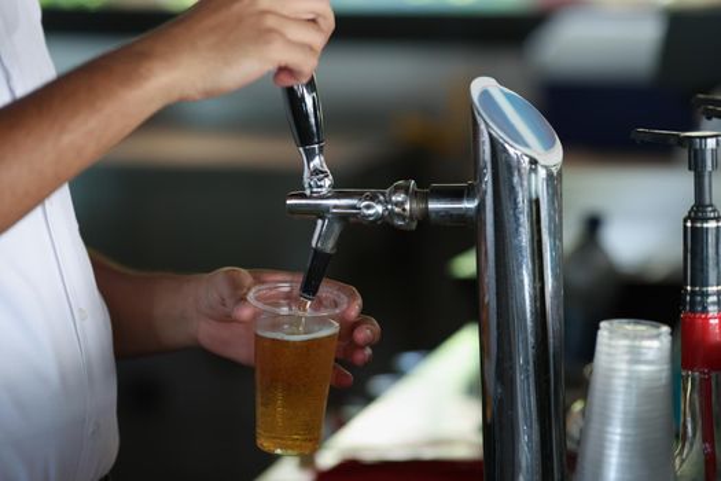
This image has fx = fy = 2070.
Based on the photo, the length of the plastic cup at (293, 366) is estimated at 0.12m.
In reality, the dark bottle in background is 0.08m wide.
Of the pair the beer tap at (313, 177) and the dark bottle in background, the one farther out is the dark bottle in background.
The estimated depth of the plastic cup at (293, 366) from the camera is 1.47m.
